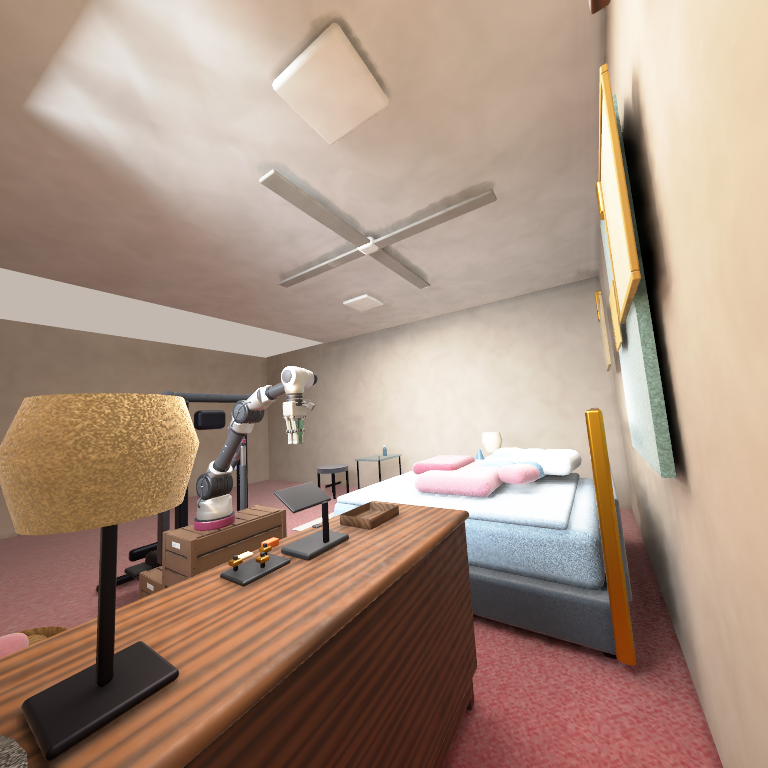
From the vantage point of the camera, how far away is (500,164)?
2.289m

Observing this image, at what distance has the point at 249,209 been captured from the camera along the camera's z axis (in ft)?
8.524

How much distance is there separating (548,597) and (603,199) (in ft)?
7.059

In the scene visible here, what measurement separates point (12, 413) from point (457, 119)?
670.9 centimetres

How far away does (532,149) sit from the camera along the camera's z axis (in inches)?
85.63

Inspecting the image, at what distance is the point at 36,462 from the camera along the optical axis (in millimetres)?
483

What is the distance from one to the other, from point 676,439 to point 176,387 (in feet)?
24.494

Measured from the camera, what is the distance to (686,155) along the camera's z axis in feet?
2.378

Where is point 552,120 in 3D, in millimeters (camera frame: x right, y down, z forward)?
(1039, -1625, 1966)

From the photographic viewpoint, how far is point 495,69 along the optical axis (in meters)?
1.653

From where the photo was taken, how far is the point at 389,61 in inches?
62.42

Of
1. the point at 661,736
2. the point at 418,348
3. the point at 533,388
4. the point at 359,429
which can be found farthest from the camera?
the point at 359,429

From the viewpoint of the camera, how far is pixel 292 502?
1.197 m

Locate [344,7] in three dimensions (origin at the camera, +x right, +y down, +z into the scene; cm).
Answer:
(-16.9, -161.6, 136.8)

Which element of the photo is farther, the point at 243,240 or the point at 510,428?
the point at 510,428

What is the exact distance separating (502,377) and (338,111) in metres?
4.098

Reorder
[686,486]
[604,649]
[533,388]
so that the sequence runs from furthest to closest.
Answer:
[533,388] → [604,649] → [686,486]

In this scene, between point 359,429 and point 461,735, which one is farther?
point 359,429

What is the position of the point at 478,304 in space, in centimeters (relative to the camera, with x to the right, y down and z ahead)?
(154.2, -129.8, 520.4)

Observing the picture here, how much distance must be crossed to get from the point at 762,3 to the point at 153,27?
208.8cm

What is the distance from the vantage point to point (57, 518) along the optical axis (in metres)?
0.498

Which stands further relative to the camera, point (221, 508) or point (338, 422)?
point (338, 422)

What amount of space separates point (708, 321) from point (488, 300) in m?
4.570
